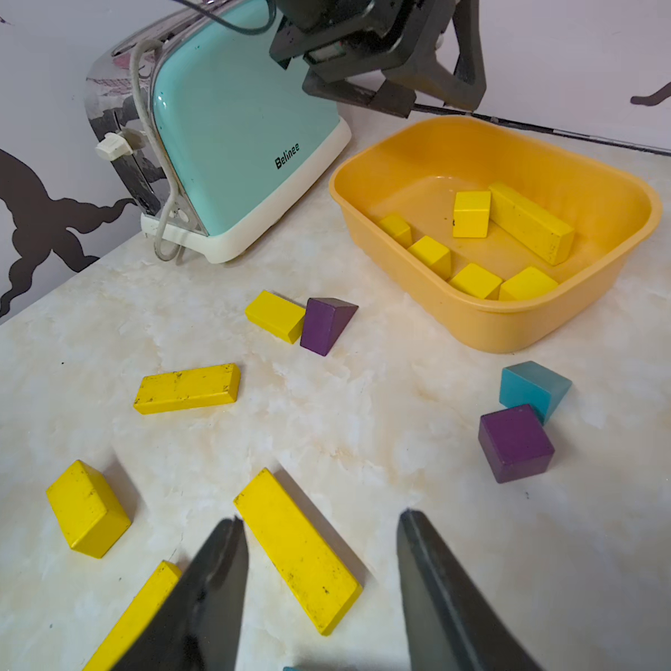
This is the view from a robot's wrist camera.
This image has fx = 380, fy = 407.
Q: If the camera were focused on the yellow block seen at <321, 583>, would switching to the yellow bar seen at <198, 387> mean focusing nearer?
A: no
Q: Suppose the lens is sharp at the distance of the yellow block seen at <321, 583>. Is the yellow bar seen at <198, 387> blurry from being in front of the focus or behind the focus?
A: behind the focus
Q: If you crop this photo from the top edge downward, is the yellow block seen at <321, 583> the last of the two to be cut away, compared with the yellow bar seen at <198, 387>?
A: yes
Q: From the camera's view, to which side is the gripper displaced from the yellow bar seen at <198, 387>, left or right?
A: right
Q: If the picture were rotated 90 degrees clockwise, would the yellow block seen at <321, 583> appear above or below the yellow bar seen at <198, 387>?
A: below
